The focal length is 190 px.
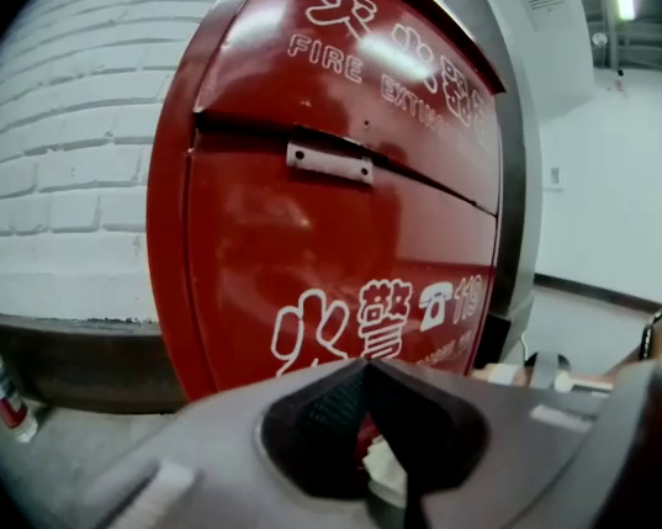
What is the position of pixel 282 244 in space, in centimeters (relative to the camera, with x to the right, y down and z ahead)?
(-2.1, -0.8, 8.0)

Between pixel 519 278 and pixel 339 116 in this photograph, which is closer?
pixel 339 116

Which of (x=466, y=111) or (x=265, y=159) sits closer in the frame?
(x=265, y=159)

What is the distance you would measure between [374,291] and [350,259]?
2.6 cm

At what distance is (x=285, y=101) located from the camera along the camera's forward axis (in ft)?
0.213

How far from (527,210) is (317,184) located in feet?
1.599

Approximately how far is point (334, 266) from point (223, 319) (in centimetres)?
5.5

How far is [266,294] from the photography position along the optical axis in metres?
0.080

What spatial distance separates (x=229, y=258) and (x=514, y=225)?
509 mm

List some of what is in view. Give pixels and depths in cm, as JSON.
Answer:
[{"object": "red box", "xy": [340, 213], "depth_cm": 8.9}]

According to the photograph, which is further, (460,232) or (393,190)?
(460,232)

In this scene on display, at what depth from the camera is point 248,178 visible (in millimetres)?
69

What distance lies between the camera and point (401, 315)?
118 millimetres

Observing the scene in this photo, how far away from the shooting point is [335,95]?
0.238 feet

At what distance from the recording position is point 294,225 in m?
0.080

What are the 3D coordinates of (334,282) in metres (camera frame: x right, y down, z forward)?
(0.002, 0.009, 0.093)

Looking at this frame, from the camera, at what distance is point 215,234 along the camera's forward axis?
68 mm

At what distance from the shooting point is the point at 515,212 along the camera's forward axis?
0.289 metres
